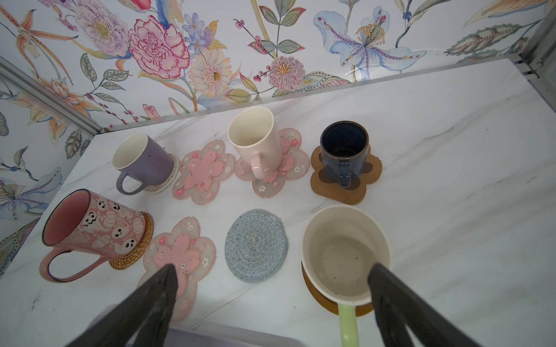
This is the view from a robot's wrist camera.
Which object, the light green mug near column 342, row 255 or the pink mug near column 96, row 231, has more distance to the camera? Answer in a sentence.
Seen from the camera, of the light green mug near column 342, row 255 and the pink mug near column 96, row 231 the further one is the pink mug.
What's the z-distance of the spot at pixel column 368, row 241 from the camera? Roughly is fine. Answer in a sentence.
The range from the camera to the spot at pixel column 368, row 241 is 219 mm.
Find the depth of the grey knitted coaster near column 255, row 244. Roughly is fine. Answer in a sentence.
From where the picture was taken, the grey knitted coaster near column 255, row 244 is about 317 mm away.
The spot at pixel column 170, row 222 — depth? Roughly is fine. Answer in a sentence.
The spot at pixel column 170, row 222 is at a depth of 399 mm.
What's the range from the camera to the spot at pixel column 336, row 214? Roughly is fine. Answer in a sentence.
Seen from the camera, the spot at pixel column 336, row 214 lies at a depth of 213 mm.
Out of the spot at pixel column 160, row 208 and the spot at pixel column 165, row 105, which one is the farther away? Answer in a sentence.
Checking the spot at pixel column 160, row 208 against the spot at pixel column 165, row 105, the farther from the camera turns out to be the spot at pixel column 165, row 105.
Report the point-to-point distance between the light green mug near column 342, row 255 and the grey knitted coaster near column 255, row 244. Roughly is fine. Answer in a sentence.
Measured in 3D, the distance from the light green mug near column 342, row 255 to the grey knitted coaster near column 255, row 244 is 134 mm.
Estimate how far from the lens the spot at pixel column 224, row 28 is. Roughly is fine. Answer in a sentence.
The camera depth at the spot at pixel column 224, row 28 is 415 mm.
